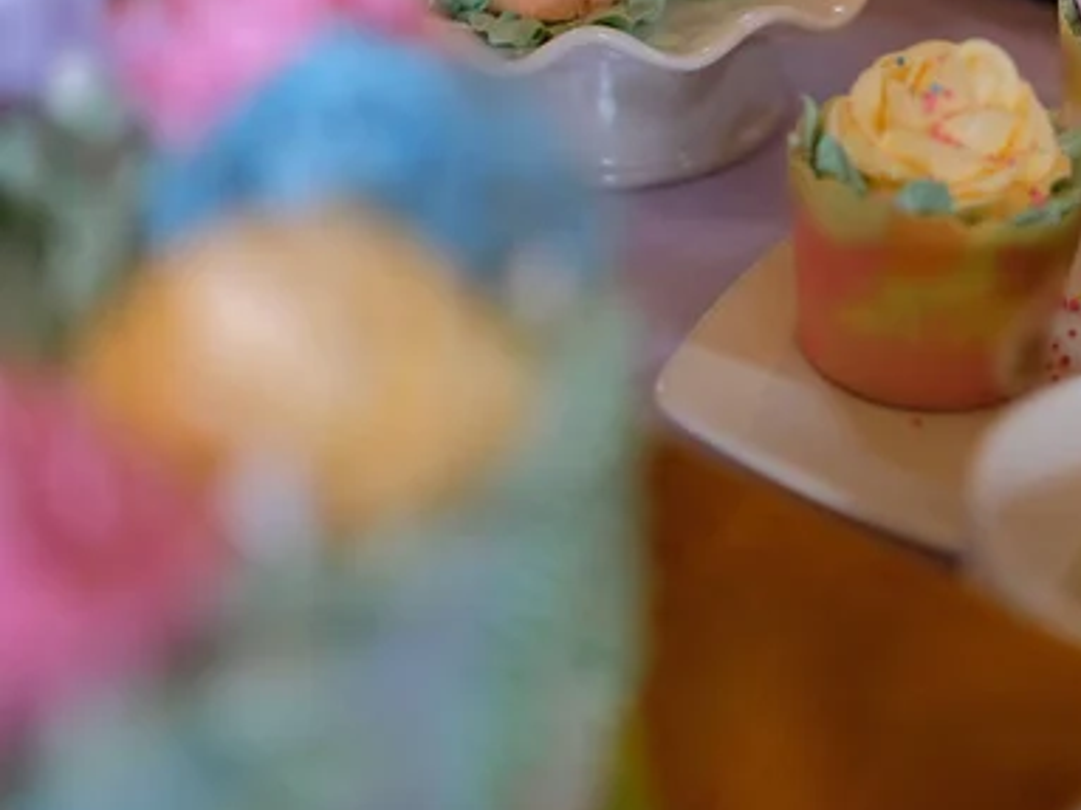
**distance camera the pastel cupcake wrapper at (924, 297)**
61.8cm

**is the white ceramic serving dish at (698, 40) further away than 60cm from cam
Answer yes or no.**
Yes

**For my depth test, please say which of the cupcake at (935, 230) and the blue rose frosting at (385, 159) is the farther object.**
The cupcake

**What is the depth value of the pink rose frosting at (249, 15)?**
44.7cm

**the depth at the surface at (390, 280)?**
41.7cm

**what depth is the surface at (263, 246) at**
41.7cm

